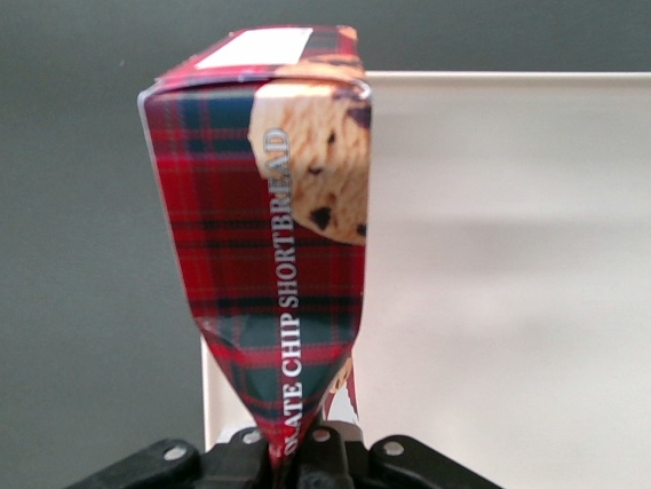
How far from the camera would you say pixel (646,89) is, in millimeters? 258 millimeters.
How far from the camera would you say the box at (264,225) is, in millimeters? 87 millimeters.
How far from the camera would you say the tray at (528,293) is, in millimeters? 272 millimeters.
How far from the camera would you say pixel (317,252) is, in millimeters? 89 millimeters.
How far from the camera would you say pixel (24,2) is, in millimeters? 266 millimeters.
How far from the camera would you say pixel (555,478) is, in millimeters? 283 millimeters.
